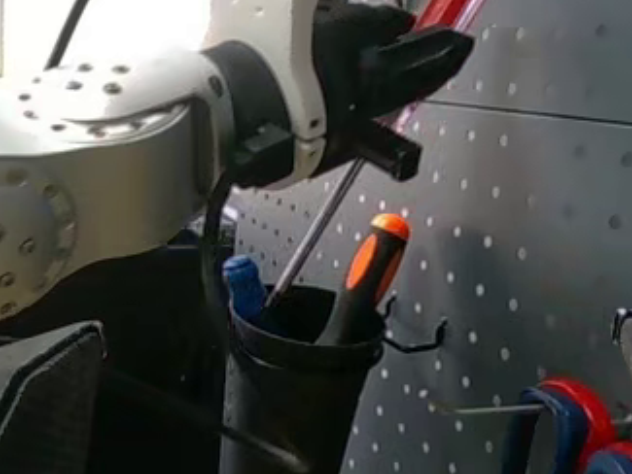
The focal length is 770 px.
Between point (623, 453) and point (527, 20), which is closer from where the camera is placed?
point (623, 453)

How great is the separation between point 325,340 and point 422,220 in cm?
8.4

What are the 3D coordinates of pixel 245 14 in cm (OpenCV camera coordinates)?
(-2.3, -7.3, 25.7)

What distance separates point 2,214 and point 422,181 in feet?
0.823

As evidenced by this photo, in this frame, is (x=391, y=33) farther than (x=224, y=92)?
Yes

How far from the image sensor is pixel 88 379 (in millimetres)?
97

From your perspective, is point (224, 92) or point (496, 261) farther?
point (496, 261)

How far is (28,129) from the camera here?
8.32 inches

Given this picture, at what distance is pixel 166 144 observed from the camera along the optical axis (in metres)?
0.231

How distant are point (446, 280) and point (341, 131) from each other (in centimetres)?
13.0

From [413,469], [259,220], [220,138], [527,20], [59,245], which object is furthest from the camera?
[259,220]

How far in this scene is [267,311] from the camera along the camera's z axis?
380 mm

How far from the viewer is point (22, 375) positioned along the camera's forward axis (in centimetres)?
7.9

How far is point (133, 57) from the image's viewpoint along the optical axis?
0.810ft

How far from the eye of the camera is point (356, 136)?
0.299 m

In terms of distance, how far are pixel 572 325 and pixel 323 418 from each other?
123 millimetres

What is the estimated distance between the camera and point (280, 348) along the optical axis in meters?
0.347

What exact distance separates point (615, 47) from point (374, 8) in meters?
0.093

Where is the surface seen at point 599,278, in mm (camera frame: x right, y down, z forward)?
(110, 17, 301)

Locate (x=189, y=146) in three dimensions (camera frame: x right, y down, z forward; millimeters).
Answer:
(-40, -28, 242)

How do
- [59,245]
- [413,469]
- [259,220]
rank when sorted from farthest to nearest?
[259,220] → [413,469] → [59,245]

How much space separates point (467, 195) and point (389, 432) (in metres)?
0.147

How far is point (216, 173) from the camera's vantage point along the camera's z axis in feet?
0.833
